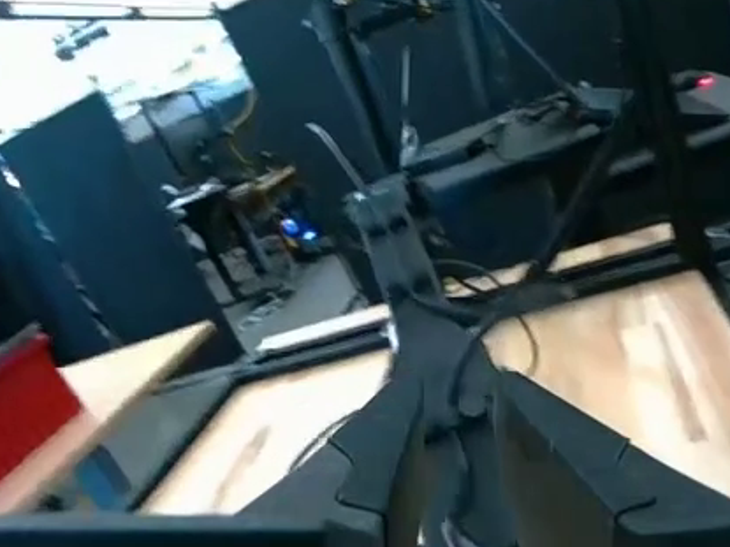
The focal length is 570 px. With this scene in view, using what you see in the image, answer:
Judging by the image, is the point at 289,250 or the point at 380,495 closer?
the point at 380,495

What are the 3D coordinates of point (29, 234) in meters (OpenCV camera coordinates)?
(-2.020, -0.229, 3.590)

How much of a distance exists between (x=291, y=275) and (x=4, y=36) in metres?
2.62

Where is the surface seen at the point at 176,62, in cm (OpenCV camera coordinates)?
(-145.5, -164.0, 460.9)

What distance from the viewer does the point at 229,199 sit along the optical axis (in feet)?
15.79

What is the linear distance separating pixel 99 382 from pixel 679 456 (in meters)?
1.52

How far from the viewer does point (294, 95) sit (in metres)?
2.73

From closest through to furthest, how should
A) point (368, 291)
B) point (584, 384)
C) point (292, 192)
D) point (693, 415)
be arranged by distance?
point (693, 415), point (584, 384), point (368, 291), point (292, 192)

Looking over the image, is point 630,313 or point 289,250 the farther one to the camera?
point 289,250

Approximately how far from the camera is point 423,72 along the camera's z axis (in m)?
2.34

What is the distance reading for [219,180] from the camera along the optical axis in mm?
4740

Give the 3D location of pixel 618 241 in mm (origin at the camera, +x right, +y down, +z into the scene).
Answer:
(395, -49, 860)

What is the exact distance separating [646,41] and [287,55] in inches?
89.29

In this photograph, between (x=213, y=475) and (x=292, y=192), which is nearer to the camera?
(x=213, y=475)

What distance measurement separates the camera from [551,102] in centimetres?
134.1

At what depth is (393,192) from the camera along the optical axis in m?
0.47

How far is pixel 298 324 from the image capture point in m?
3.89

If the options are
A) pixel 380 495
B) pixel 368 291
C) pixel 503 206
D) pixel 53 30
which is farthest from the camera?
pixel 53 30

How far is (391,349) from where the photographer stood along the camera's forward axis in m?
0.86

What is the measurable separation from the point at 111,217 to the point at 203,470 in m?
3.05

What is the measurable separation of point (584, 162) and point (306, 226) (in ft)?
14.49

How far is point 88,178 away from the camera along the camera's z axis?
341.8 centimetres

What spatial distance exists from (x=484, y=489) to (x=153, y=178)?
345.0 centimetres
